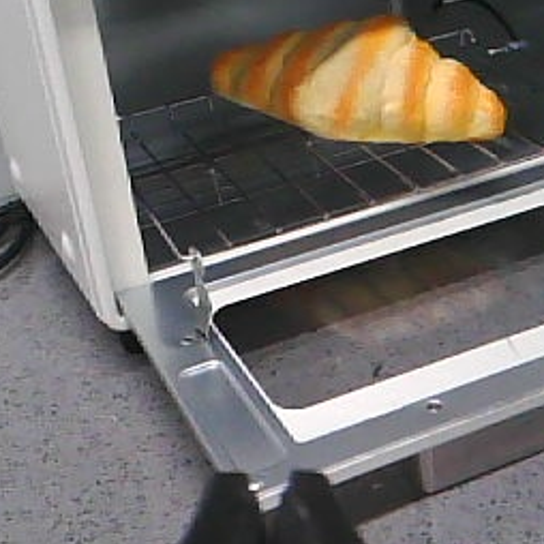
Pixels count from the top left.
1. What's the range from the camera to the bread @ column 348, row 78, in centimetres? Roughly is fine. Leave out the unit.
50
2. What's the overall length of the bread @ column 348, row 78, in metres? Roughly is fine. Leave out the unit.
0.14
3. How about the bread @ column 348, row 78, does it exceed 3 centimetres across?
Yes.
